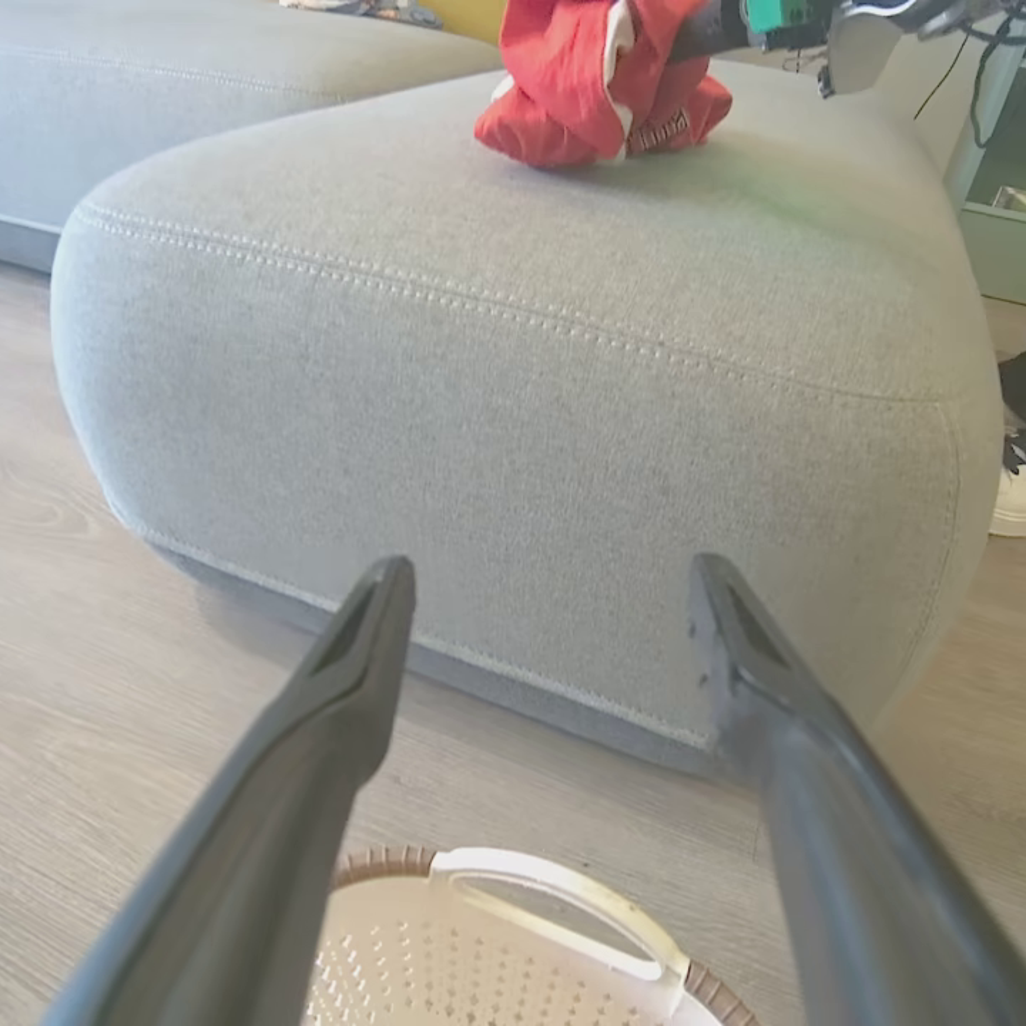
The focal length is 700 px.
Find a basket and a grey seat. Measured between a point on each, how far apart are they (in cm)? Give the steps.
Basket: pixel (478, 938), depth ≈ 31.2 cm
Grey seat: pixel (452, 358), depth ≈ 34.0 cm
Difference across the image ≈ 26.6 cm
Depth difference = 34.0 - 31.2 = 2.8 cm
Distance = √(difference across the image² + depth difference²) = √(26.6² + 2.8²) = 26.7 cm
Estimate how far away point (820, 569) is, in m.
0.322
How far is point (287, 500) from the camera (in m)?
0.418
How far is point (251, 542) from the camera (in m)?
0.452
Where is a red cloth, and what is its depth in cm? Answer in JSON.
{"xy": [553, 118], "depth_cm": 36.9}
